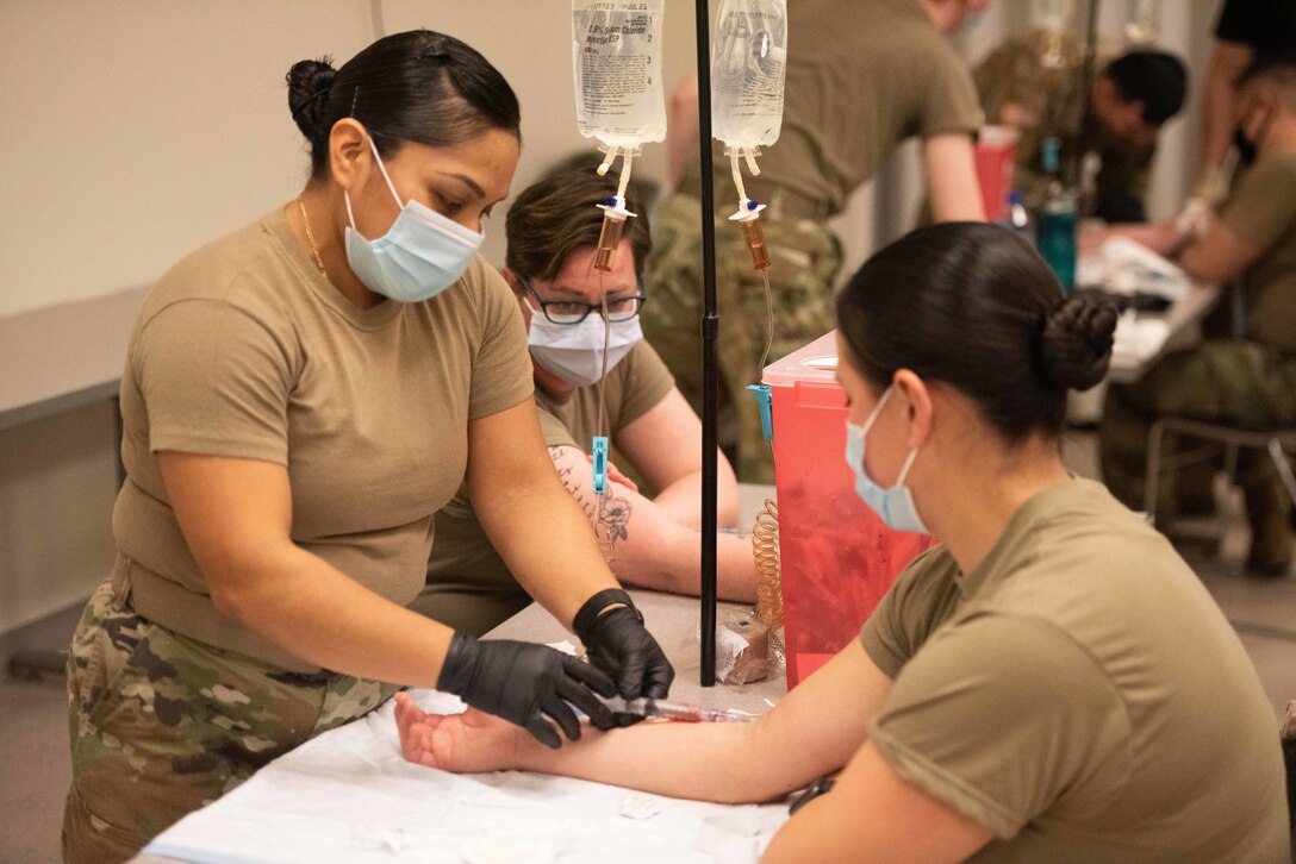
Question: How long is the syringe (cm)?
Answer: 17 centimetres.

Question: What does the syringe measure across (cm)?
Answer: 2 centimetres.

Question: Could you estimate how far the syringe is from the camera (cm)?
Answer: 224 centimetres.

